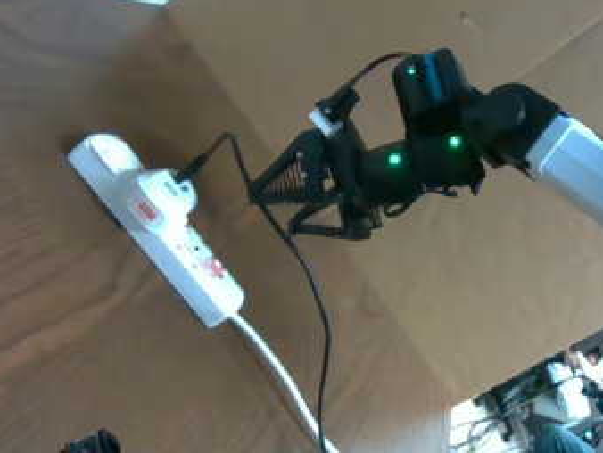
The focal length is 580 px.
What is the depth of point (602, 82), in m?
0.833
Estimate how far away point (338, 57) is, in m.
0.887
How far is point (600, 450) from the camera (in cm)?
45.9
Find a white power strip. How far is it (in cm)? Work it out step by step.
Location: (104, 159)
Edge pixels: (96, 134), (240, 305)
Span in pixels = √((240 − 96)² + (305 − 134)²) = 224 px
Physical span ≈ 20.6 cm
Distance from the camera = focal length × physical span ÷ span in pixels = 580 × 20.6 ÷ 224 = 53.3 cm
